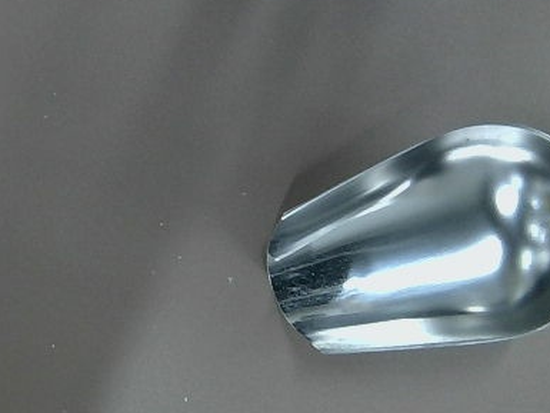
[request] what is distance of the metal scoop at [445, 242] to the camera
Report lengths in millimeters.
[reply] Seen from the camera, the metal scoop at [445, 242] lies at a depth of 307 millimeters.
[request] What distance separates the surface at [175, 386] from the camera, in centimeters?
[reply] Along the camera's viewing axis, the surface at [175, 386] is 31.6 centimeters out.
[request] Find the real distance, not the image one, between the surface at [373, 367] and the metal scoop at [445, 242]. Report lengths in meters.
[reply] The straight-line distance between the surface at [373, 367] and the metal scoop at [445, 242] is 0.072 meters.
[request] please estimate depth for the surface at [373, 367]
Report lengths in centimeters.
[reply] The camera sees the surface at [373, 367] at a depth of 32.7 centimeters.
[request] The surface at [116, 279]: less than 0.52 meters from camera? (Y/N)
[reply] Y.
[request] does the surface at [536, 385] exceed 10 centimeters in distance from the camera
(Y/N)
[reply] Y.
